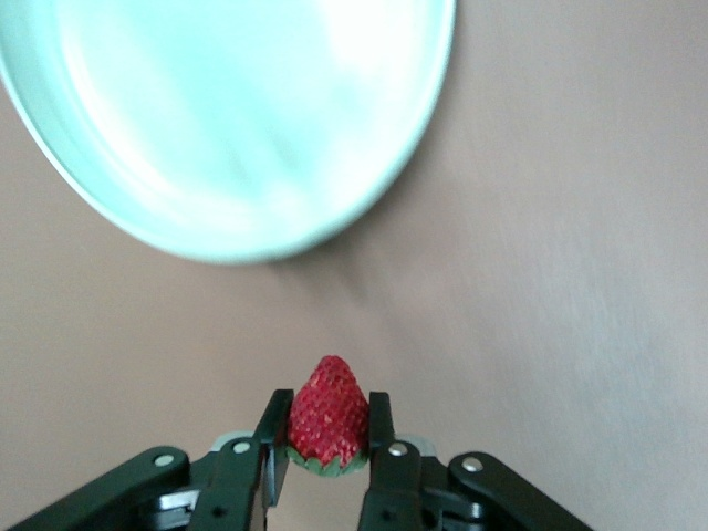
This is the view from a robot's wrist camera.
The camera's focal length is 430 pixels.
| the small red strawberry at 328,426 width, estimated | 0.026 m |
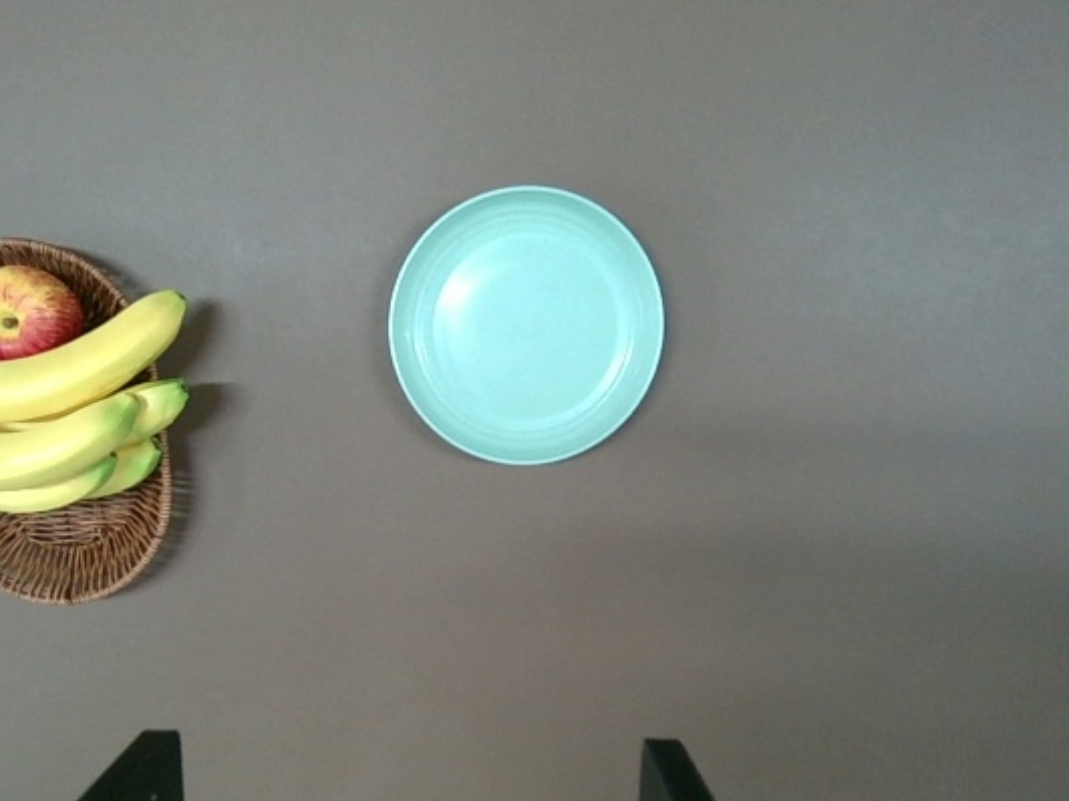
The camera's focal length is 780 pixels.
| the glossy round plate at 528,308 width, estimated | 0.199 m |
